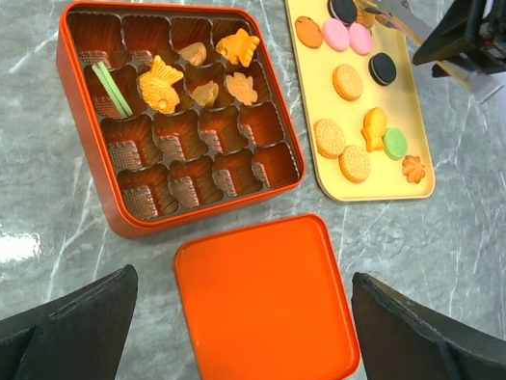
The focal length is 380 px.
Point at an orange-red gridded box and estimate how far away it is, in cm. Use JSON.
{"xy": [127, 226], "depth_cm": 29.2}
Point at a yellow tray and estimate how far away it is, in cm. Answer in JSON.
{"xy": [397, 98], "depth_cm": 55.7}
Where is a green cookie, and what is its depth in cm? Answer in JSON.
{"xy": [395, 142], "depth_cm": 52.6}
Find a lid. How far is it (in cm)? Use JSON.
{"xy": [262, 293], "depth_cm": 38.8}
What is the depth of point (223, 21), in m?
0.36
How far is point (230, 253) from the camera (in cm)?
37.7
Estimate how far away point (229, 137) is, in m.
0.38
